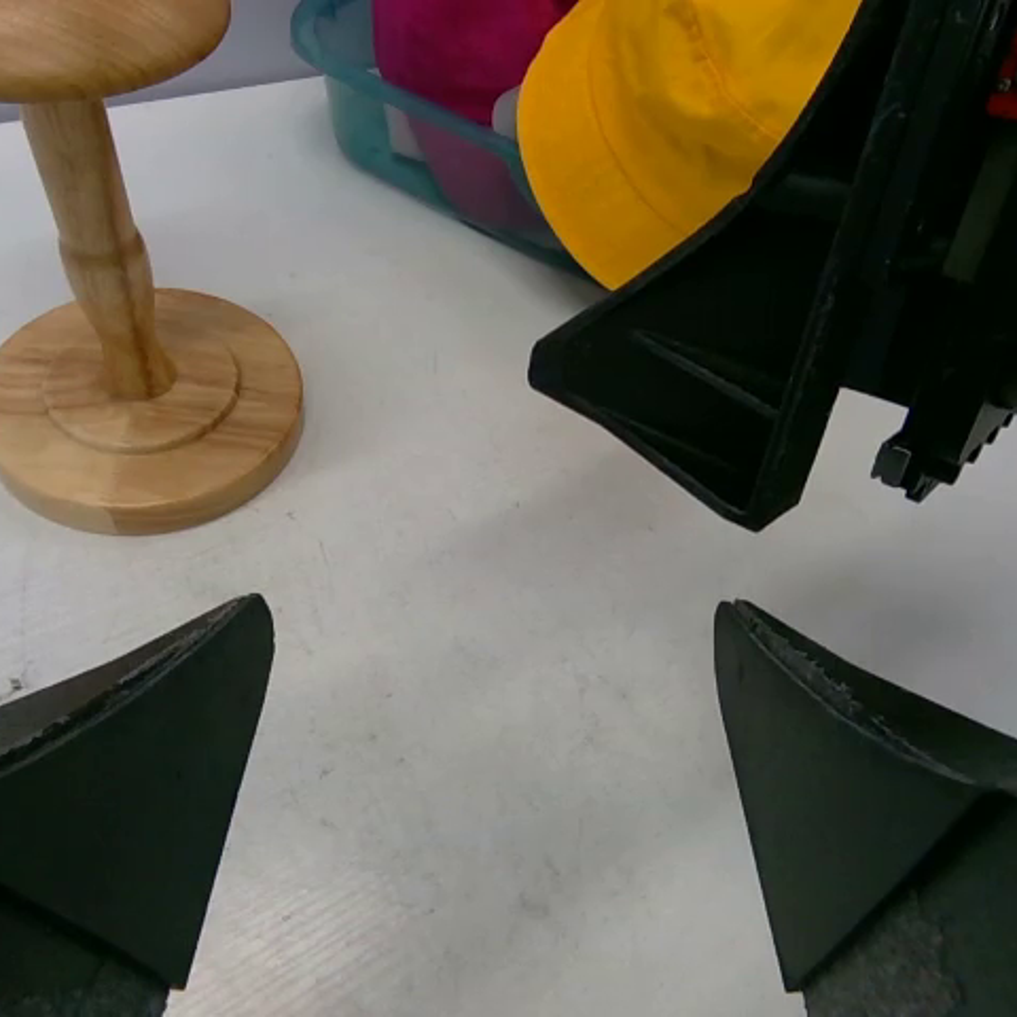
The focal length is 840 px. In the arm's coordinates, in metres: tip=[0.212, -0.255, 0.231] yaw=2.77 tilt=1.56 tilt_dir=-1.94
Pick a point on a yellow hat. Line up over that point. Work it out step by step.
Yellow hat: pixel (657, 104)
Where the gripper would land: (406, 912)
Gap right in the picture ≈ 0.080 m
Gap up in the picture ≈ 0.352 m
Picture right, in the arm's axes = (cos(yaw), sin(yaw)) = (cos(2.77), sin(2.77)) = (-0.932, 0.363)
Picture up, in the arm's axes = (-sin(yaw), cos(yaw)) = (-0.363, -0.932)
Move = gap right * picture right + gap up * picture up = 0.080 * (-0.932, 0.363) + 0.352 * (-0.363, -0.932) = (-0.202, -0.299) m
Target = tip + move = (0.212, -0.255) + (-0.202, -0.299) = (0.010, -0.554) m
Length of the move = sqrt((-0.202)^2 + (-0.299)^2) = 0.361 m
Lined up before moving (within 0.02 m)? 0.361 >= 0.02, so no
